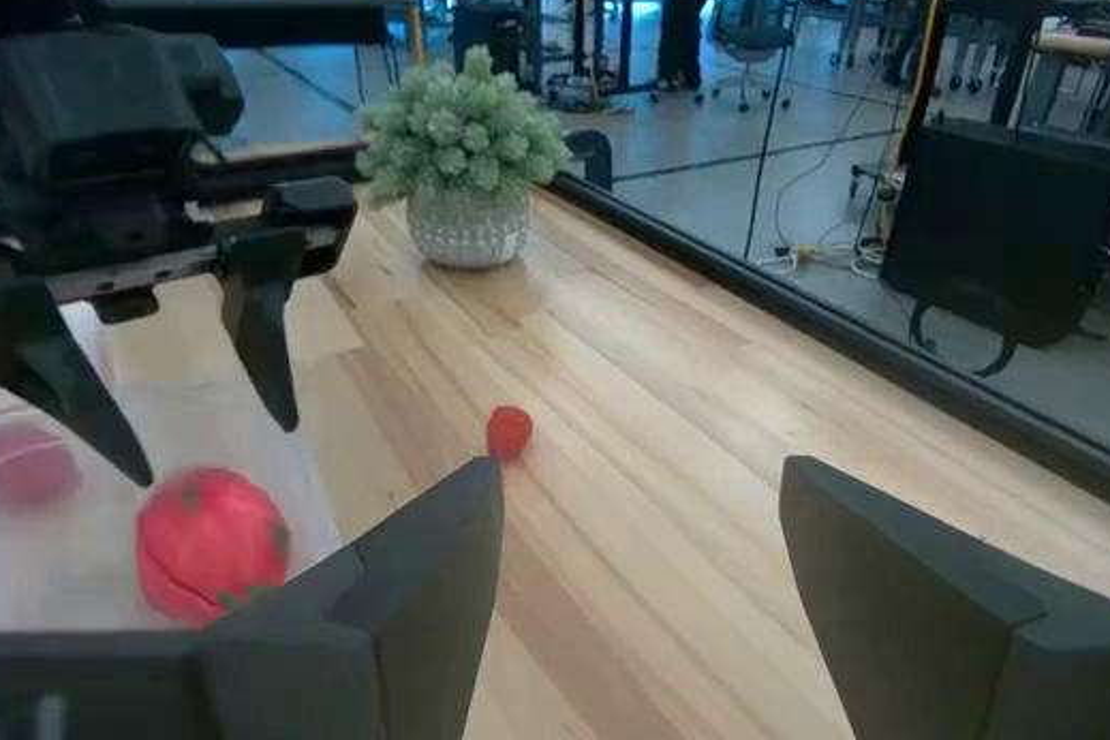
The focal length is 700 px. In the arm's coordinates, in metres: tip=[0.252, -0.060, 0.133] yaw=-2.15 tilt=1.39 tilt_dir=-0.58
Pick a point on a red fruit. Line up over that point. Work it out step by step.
Red fruit: at (210, 522)
Going straight down, the gripper lands: below the image
Gap right in the image ≈ -0.144 m
Gap up in the image ≈ 0.094 m
Image right, in the arm's axes = (cos(yaw), sin(yaw)) = (cos(-2.15), sin(-2.15)) = (-0.547, -0.837)
Image up, in the arm's axes = (-sin(yaw), cos(yaw)) = (0.837, -0.547)
Move = gap right · image right + gap up · image up = -0.144 · (-0.547, -0.837) + 0.094 · (0.837, -0.547) = (0.157, 0.069) m
Goal = tip + move = (0.252, -0.060) + (0.157, 0.069) = (0.409, 0.009) m
Distance to move = √(0.157² + 0.069²) = 0.171 m
Lined up already (within 0.02 m)? 0.171 ≥ 0.02, so no
